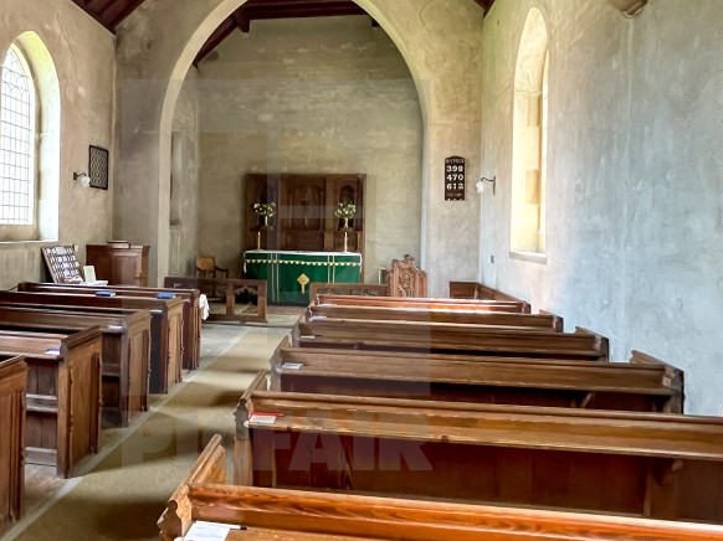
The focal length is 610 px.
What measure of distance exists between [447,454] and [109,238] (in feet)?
22.2

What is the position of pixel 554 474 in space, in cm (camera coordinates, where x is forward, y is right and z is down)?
(225, 63, 67)

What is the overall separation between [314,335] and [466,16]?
5.59 m

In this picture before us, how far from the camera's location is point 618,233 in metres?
3.73

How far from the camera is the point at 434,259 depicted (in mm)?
7869

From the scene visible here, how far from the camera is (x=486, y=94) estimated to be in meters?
7.47

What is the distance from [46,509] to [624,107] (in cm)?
363

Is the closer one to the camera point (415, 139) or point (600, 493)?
point (600, 493)

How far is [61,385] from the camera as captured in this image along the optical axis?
3.06 metres

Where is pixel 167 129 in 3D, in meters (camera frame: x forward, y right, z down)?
(8.06, -2.71, -1.96)

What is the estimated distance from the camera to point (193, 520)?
52.7 inches

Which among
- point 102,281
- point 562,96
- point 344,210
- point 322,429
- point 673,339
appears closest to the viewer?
point 322,429

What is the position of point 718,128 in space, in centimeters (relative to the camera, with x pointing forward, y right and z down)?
(261, 139, -58)

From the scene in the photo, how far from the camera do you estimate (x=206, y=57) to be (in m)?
10.7

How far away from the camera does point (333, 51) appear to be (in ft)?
34.9

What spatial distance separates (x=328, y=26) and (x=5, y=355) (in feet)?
29.4

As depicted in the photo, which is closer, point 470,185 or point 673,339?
point 673,339

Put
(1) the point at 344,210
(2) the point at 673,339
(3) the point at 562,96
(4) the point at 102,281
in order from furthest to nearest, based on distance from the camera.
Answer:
(1) the point at 344,210 → (4) the point at 102,281 → (3) the point at 562,96 → (2) the point at 673,339

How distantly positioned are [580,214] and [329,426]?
2.97m

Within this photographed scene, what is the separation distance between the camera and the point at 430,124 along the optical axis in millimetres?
7771

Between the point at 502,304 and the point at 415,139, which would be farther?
the point at 415,139

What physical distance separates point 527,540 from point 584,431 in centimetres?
90

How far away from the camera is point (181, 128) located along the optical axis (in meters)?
10.3
